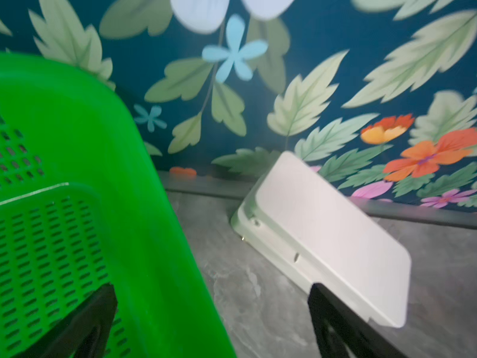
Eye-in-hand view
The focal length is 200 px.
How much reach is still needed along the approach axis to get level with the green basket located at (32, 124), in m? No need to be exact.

about 0.07 meters

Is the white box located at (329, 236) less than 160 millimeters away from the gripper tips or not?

yep

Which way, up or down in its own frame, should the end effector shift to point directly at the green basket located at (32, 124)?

up

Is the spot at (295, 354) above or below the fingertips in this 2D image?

below

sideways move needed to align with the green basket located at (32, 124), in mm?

left: 125 millimeters

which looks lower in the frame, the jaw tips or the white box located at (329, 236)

the jaw tips

